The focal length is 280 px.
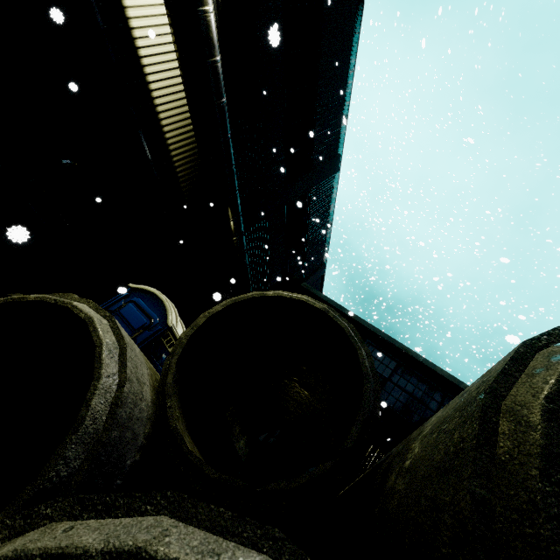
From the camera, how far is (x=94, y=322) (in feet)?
7.22

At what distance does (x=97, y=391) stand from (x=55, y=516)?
118cm

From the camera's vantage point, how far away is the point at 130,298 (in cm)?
570

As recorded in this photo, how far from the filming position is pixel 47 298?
2.38 metres

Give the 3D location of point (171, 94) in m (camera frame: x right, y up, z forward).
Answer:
(-2.86, 4.90, 7.41)

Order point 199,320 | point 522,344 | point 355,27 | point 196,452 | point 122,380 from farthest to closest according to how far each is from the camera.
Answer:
1. point 355,27
2. point 199,320
3. point 196,452
4. point 122,380
5. point 522,344

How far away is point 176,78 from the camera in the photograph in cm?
730

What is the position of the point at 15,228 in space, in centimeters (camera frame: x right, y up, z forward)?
(-277, 54, 293)

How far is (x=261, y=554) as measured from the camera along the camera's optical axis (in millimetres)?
737

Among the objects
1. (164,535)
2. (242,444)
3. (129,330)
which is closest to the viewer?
(164,535)

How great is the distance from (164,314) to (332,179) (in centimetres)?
1334

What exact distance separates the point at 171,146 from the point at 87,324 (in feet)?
24.3

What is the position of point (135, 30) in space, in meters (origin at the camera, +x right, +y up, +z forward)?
(-3.21, 5.53, 6.20)

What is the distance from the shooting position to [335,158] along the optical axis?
14.6 meters

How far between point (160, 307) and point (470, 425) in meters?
5.45

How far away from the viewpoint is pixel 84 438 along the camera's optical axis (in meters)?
1.69

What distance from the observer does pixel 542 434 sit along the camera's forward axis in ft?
2.68

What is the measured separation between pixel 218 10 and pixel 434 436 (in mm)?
10008

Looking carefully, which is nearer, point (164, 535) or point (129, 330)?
point (164, 535)

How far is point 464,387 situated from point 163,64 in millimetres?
11708

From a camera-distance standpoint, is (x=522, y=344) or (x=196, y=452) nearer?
(x=522, y=344)

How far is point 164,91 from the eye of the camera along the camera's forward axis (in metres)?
7.25

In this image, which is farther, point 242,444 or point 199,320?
point 242,444
